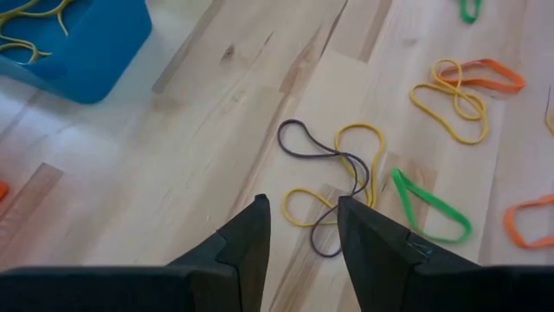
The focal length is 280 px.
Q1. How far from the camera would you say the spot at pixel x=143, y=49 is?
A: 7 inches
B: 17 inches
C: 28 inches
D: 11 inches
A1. D

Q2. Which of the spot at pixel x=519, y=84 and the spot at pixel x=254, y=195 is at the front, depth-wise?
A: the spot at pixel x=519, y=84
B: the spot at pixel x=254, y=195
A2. B

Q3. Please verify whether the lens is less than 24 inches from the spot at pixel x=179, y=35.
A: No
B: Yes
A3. B

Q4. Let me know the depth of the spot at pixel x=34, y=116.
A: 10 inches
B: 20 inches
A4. A

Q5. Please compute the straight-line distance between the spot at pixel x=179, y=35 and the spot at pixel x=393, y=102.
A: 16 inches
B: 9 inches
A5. B

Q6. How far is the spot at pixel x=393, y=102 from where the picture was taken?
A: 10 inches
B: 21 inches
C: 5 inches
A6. A

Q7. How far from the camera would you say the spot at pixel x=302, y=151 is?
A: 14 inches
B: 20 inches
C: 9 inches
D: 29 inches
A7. C

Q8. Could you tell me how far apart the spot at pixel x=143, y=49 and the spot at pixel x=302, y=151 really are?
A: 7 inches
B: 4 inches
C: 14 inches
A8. A

